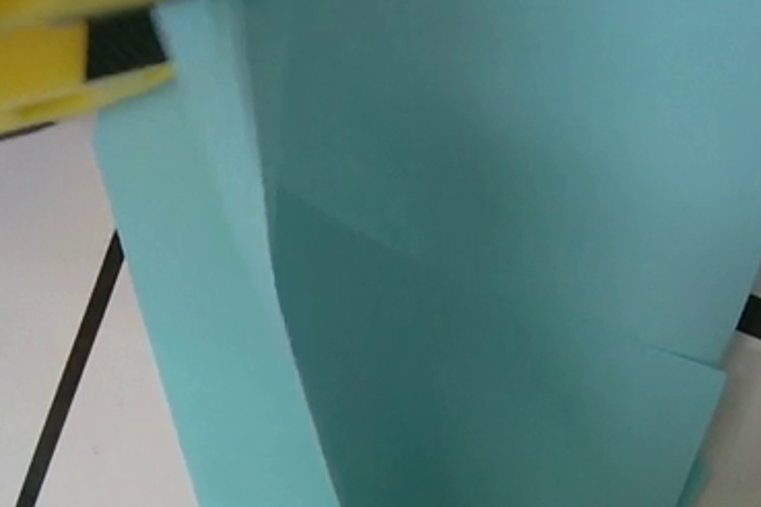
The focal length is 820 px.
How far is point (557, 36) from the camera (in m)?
0.09
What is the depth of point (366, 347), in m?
0.10
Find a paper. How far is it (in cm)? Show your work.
Pixel: (541, 184)
Edge pixels: (167, 88), (749, 292)
Size in pixels = √((749 − 167)² + (292 − 88)²) = 617 px
True size ≈ 7.6 cm
Depth = focal length × true size / size in pixels = 820 × 7.6 / 617 = 10.1 cm
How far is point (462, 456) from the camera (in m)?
0.10
